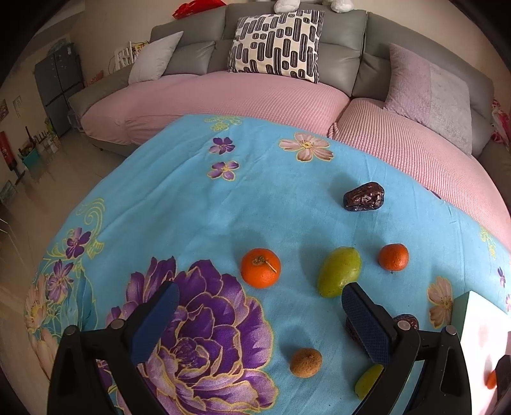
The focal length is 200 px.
Operator: If objects were handed over in order from the top of the image to the bottom, which of the round brown fruit at (307, 360) or the green fruit at (341, 267) would be handed over first? Return JSON.
Robot: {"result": "the green fruit"}
Operator: Should a centred tool travel towards or away from the right side of the frame to grab the green fruit at (341, 267)? Return JSON.
Robot: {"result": "towards"}
Operator: If the image were mistakenly rotated a full 360 degrees, which side of centre would the green fruit at (341, 267) land on, left or right? Return JSON.
Robot: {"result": "right"}
